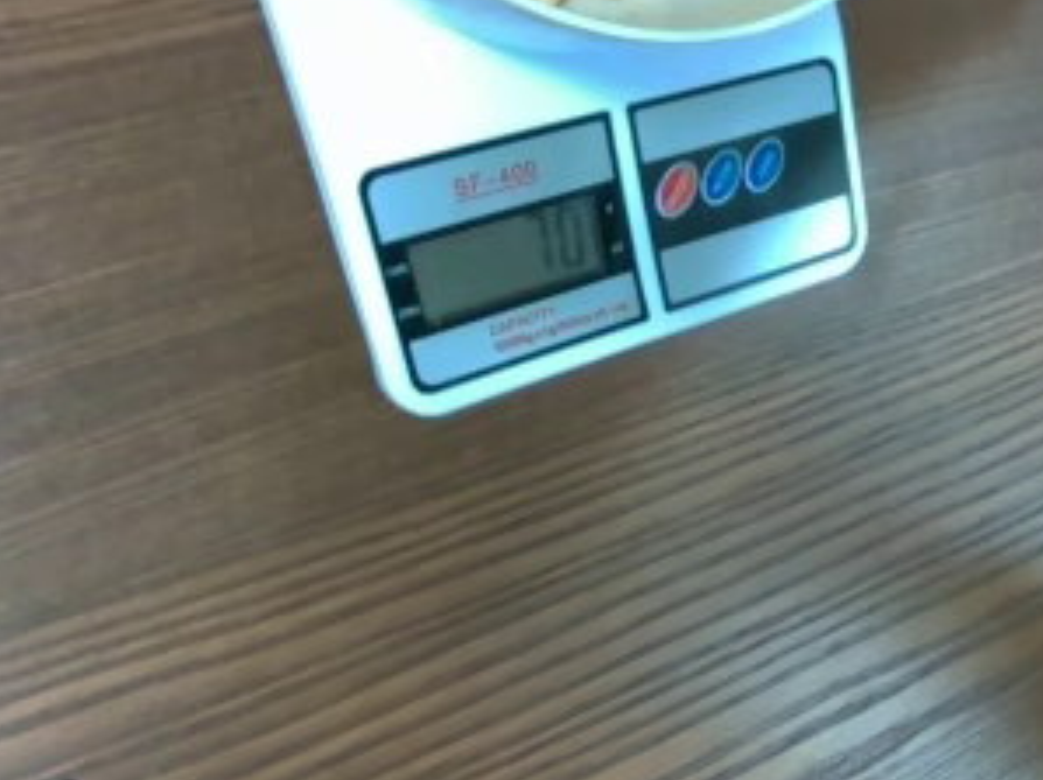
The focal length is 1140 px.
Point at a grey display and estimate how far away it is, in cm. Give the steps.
Pixel: (484, 267)
Edges: (419, 286), (601, 234)
Apparent size = √((601 - 419)² + (286 - 234)²) = 189 px
Actual size ≈ 5.0 cm
Depth = focal length · actual size / apparent size = 1140 · 5.0 / 189 = 30.2 cm
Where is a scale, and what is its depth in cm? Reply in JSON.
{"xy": [593, 194], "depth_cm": 29.1}
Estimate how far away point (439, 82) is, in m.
0.266
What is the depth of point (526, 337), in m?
0.292
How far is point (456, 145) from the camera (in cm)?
27.1
